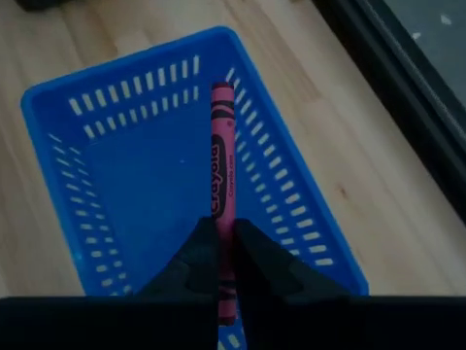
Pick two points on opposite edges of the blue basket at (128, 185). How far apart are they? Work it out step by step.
True size ≈ 11.2 cm
Opposite edges: (65, 236), (300, 155)
Apparent size = √((300 - 65)² + (236 - 155)²) = 249 px
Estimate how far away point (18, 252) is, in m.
0.183
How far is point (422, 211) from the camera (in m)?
0.213
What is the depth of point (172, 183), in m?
0.200
